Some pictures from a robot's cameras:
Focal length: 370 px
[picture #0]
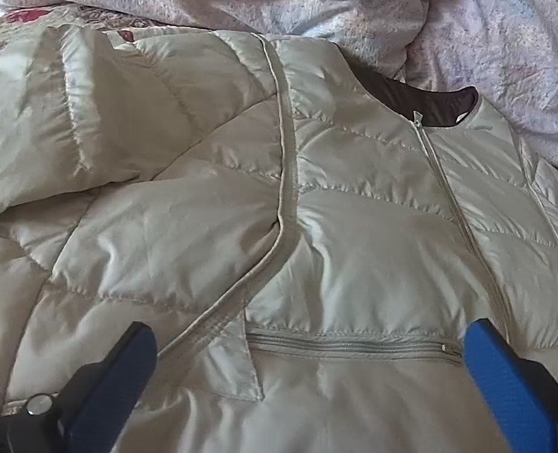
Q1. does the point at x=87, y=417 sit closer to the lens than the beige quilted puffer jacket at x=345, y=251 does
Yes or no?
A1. yes

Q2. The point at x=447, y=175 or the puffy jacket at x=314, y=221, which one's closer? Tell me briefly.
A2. The puffy jacket at x=314, y=221.

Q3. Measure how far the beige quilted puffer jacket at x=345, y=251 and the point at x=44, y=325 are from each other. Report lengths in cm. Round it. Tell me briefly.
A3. Somewhere around 15 cm.

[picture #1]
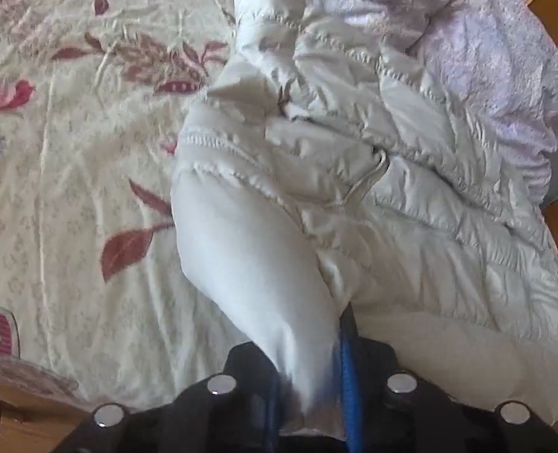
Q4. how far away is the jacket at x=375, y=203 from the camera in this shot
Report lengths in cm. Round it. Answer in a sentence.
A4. It's roughly 23 cm from the lens.

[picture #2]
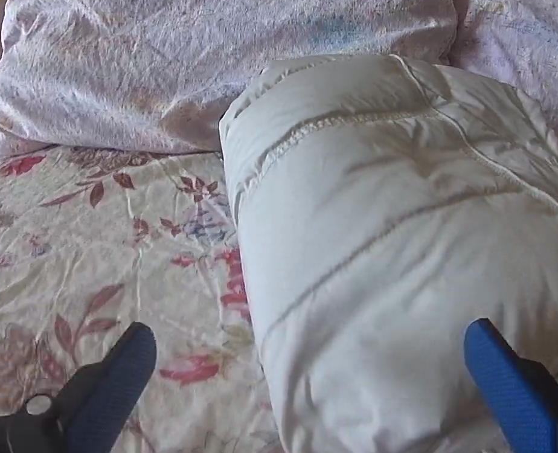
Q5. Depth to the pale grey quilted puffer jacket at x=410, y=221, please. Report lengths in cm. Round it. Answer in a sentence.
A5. I'd estimate 15 cm.

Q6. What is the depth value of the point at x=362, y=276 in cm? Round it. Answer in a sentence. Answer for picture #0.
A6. It's 19 cm away.

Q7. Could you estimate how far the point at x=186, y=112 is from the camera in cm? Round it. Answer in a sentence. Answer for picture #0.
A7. I'd say 27 cm.

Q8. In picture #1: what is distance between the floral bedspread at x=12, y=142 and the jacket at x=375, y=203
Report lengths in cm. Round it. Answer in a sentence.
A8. They're about 22 cm apart.

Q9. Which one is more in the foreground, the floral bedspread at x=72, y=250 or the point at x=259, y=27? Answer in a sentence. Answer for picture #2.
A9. The closer one is the floral bedspread at x=72, y=250.

